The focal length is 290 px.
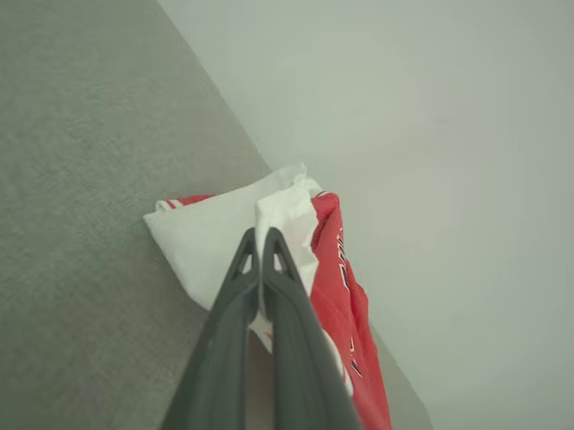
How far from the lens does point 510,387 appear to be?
760mm

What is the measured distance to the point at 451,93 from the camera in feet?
1.517

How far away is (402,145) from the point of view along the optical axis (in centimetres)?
51.0

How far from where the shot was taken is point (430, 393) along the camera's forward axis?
2.703 feet

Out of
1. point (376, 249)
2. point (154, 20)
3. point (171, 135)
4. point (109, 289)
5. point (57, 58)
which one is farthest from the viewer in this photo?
point (376, 249)

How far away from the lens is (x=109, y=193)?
15.7 centimetres

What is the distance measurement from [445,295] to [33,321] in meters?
0.704

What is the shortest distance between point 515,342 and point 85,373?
842 mm

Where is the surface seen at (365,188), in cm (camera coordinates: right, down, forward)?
(14.3, -5.0, 55.8)

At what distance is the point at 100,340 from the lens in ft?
0.418

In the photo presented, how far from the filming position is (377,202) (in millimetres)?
568

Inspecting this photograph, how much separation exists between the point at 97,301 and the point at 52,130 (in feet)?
0.311

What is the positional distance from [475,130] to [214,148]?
0.426 metres

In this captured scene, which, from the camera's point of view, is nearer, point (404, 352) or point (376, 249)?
point (376, 249)

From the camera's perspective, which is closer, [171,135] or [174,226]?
[174,226]

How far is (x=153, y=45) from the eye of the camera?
0.868ft

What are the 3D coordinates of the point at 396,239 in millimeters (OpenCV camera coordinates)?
(212, 48, 601)

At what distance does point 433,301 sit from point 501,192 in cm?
26.8

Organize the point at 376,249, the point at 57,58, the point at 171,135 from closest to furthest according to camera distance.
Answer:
the point at 57,58, the point at 171,135, the point at 376,249

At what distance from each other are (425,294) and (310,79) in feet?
1.640

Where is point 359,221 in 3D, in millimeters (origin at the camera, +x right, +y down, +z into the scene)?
(140, 13, 595)

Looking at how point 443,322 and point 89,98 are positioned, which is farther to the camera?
point 443,322

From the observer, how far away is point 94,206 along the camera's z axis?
5.76 inches
